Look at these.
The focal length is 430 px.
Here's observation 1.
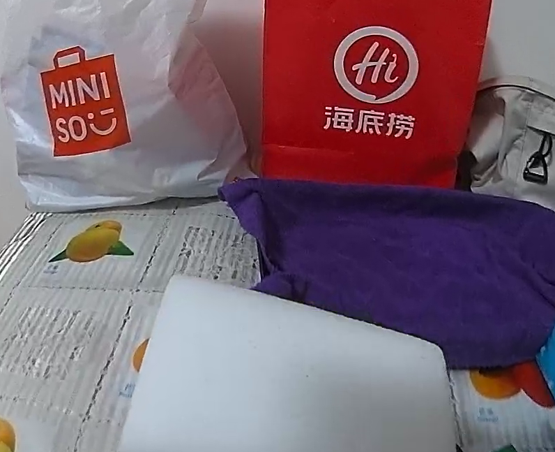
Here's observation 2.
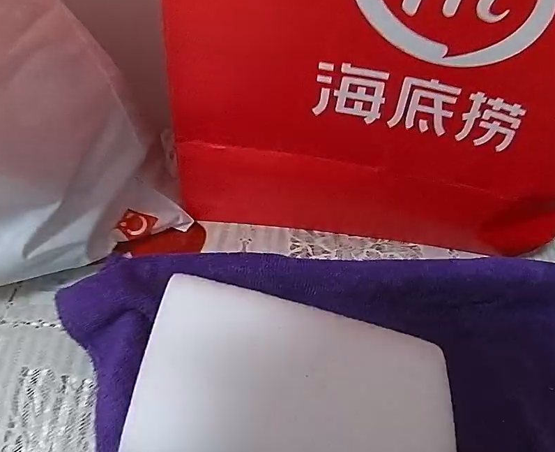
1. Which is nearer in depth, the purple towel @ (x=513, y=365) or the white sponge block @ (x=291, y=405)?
the white sponge block
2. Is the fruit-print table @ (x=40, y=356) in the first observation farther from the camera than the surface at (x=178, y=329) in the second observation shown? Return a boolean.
true
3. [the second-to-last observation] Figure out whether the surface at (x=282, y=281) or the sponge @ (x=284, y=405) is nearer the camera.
the sponge @ (x=284, y=405)
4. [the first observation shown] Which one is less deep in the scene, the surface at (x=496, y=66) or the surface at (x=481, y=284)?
the surface at (x=481, y=284)
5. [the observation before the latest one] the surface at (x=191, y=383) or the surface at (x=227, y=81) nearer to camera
the surface at (x=191, y=383)
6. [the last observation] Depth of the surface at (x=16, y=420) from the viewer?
around 15.1 cm
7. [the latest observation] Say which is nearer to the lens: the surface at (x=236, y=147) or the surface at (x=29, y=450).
the surface at (x=29, y=450)
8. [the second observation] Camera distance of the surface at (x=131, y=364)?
around 14.2 cm
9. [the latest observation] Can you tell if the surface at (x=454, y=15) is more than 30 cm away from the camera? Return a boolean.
false
